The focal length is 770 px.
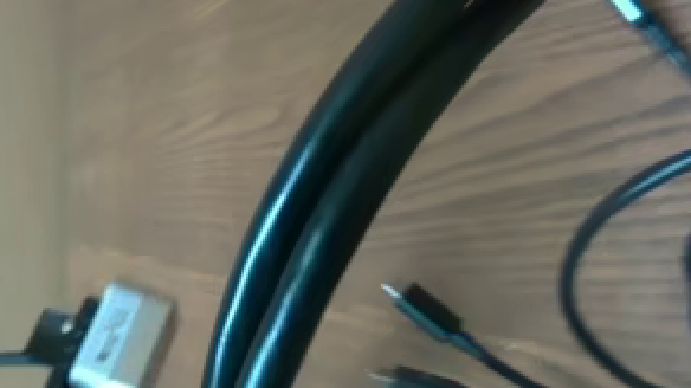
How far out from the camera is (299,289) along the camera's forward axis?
0.073 meters

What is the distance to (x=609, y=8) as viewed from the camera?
32.5cm

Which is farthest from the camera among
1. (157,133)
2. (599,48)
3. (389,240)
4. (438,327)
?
(157,133)

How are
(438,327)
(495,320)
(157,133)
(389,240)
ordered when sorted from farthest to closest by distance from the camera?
(157,133)
(389,240)
(438,327)
(495,320)

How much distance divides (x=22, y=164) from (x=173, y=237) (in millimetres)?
339

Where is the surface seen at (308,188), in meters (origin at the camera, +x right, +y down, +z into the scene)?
(-0.004, 0.000, 0.074)

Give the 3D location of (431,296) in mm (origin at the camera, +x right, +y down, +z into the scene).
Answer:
(42, 52, 393)

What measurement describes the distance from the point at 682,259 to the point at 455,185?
11.5cm

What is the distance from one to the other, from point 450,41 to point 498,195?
0.293 metres

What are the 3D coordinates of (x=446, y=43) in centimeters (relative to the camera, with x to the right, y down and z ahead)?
(0.9, -1.4, 7.6)

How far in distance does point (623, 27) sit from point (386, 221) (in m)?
0.154

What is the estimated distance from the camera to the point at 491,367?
362 millimetres

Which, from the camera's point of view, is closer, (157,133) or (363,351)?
(363,351)

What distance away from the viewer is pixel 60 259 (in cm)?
89.6

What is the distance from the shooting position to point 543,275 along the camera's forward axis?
343mm

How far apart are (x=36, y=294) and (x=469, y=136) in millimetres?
678

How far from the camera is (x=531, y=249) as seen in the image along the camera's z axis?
1.141 feet

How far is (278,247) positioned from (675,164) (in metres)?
0.258

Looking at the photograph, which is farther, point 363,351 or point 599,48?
point 363,351

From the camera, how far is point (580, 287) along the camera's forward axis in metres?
0.328

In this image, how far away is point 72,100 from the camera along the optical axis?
86.1cm

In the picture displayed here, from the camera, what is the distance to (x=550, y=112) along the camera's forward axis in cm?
34.4

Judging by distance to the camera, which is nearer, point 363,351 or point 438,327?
point 438,327
